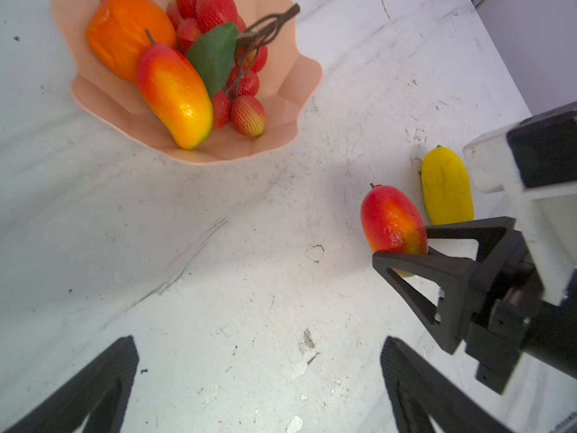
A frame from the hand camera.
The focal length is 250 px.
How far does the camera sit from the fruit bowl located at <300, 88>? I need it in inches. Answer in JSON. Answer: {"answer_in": 11.2}
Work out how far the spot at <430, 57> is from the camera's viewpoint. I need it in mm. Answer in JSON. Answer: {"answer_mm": 484}
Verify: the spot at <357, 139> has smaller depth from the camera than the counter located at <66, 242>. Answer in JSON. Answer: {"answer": false}
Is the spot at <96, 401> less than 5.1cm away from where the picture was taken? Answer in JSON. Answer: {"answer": false}
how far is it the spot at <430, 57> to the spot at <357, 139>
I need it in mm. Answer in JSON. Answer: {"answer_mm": 266}
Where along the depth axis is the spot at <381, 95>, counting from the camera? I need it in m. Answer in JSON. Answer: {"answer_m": 0.407}
